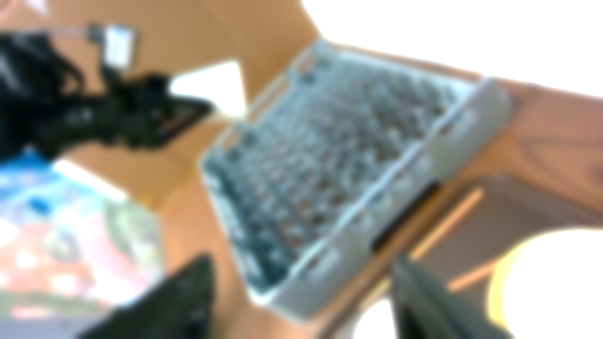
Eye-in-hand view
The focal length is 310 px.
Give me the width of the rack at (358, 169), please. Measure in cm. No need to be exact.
Probably around 49 cm.

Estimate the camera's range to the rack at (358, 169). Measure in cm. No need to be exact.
57 cm from the camera.

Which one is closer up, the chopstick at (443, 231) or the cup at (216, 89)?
The cup.

